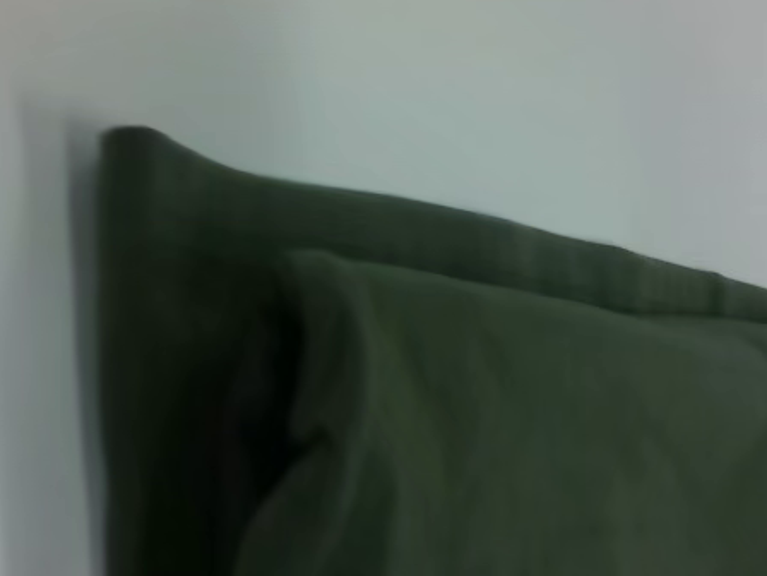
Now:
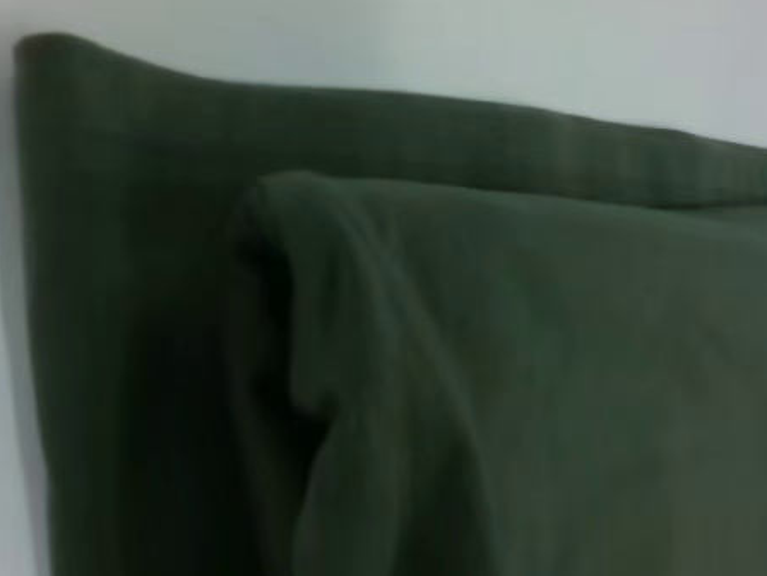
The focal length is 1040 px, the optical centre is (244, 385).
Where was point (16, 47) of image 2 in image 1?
[102, 135]
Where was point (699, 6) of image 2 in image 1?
[639, 143]
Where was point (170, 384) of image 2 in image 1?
[206, 423]
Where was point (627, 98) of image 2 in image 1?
[578, 216]
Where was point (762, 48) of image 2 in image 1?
[691, 183]
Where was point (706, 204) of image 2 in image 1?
[642, 312]
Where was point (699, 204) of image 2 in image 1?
[636, 311]
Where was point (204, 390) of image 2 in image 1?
[233, 430]
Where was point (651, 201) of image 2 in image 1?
[597, 305]
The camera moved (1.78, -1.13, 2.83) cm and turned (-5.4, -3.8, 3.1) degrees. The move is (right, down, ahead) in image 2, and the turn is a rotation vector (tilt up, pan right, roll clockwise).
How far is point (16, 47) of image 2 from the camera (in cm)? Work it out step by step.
Match in image 1: (102, 135)
Lens distortion: small
Corrected for the turn = (102, 135) rotated by (5.4, 3.8, -3.1) degrees = (153, 37)
Disparity in x = 153 - 16 = 137 px
Pixels from centre = 153 - 244 = -91 px
Depth = (focal length * move right - pixels from centre * move ahead) / disparity = (1040 * 1.78 - (-91) * 2.83) / 137 = (1851.2 - (-257.53)) / 137 = 2108.73 / 137 = 15.4 cm
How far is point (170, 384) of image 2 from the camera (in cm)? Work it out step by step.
Match in image 1: (206, 423)
Lens distortion: small
Corrected for the turn = (206, 423) rotated by (5.4, 3.8, -3.1) degrees = (274, 325)
Disparity in x = 274 - 170 = 104 px
Pixels from centre = 274 - 244 = 30 px
Depth = (focal length * move right - pixels from centre * move ahead) / disparity = (1040 * 1.78 - 30 * 2.83) / 104 = (1851.2 - 84.9) / 104 = 1766.3 / 104 = 17.0 cm
